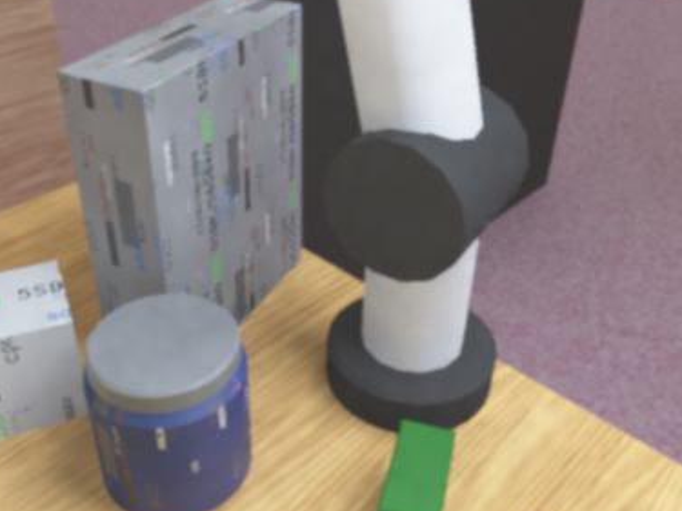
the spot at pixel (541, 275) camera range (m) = 2.109
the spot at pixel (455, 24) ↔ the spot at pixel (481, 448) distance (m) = 0.257
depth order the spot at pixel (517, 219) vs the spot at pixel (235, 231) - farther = spot at pixel (517, 219)
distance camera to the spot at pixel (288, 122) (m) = 0.541
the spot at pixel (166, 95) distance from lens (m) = 0.402
